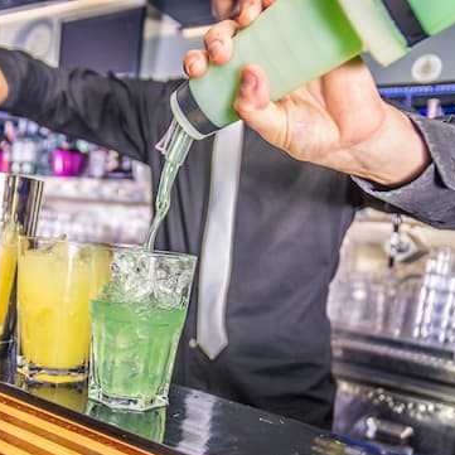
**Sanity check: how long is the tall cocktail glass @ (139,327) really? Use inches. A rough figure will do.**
5 in

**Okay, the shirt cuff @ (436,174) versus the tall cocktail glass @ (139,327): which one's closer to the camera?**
the tall cocktail glass

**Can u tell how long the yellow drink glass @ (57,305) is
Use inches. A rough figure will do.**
5 in

